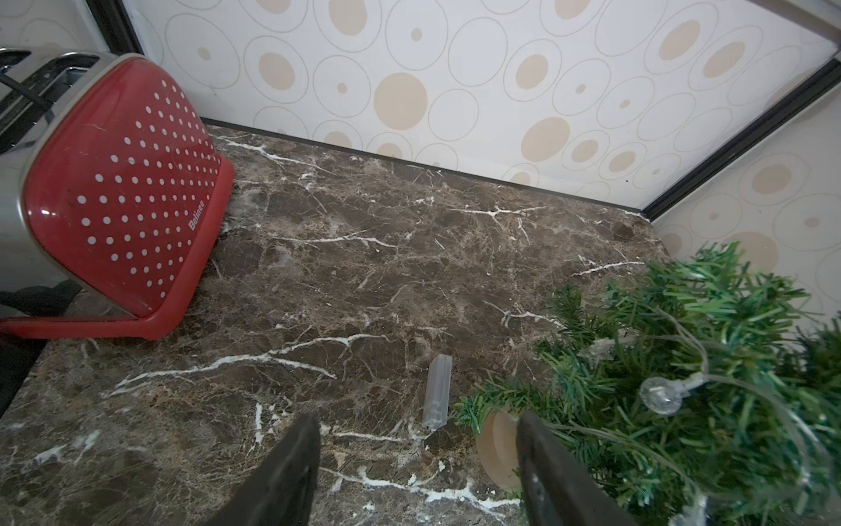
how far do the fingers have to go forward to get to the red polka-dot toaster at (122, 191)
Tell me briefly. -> The red polka-dot toaster at (122, 191) is 0.209m ahead.
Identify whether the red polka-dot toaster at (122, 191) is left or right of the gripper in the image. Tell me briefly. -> The answer is left.
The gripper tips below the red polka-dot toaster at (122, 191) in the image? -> Yes.
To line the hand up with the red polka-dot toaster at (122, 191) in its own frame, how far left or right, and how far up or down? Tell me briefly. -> Move 0.273m to the left and 0.021m up.
